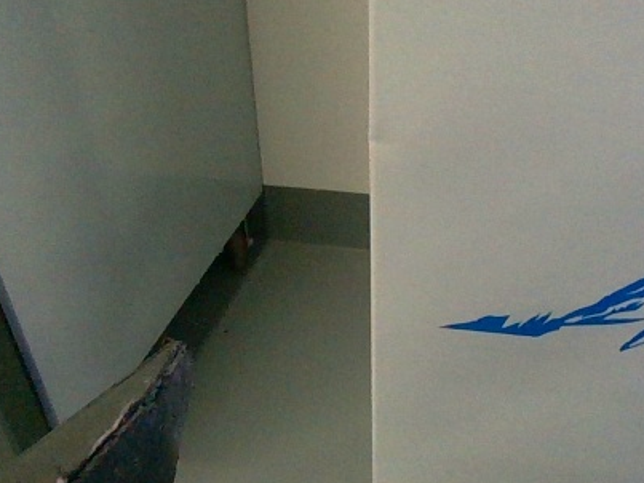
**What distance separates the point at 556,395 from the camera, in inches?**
About 12.7 in.

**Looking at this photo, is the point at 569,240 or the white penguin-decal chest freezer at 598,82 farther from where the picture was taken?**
the point at 569,240

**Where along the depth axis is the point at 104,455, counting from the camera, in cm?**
About 7.7 cm.

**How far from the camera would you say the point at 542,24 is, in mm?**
It's about 224 mm away.

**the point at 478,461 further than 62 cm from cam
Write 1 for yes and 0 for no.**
0

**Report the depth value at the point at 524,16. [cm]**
Close to 22.4 cm.

